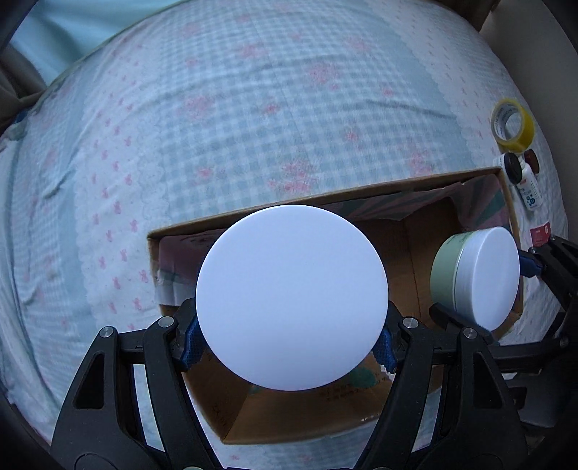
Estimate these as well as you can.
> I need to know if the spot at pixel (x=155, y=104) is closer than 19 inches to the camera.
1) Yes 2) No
1
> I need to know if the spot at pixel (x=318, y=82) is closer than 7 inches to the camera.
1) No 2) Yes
1
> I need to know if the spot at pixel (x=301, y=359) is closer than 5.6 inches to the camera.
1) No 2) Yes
2
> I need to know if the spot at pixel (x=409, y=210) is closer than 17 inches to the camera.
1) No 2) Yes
2
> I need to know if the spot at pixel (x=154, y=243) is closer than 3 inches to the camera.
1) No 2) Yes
1
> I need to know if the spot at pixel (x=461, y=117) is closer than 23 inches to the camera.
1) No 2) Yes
2
